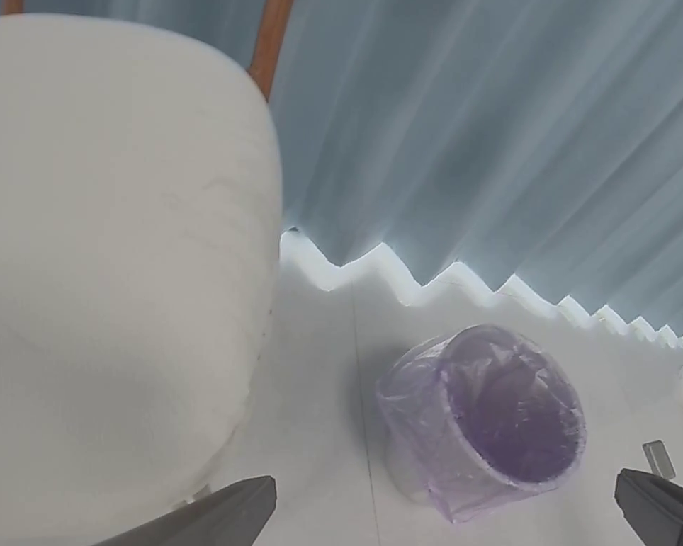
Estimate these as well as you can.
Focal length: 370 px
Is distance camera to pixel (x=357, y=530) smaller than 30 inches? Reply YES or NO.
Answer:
YES
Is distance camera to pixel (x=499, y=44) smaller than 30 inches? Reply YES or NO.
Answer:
YES
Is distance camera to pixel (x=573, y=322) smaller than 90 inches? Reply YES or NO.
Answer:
YES
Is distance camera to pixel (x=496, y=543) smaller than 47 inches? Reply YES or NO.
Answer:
YES
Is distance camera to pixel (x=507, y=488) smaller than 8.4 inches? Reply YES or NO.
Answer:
NO
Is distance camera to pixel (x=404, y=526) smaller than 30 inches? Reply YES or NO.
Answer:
YES
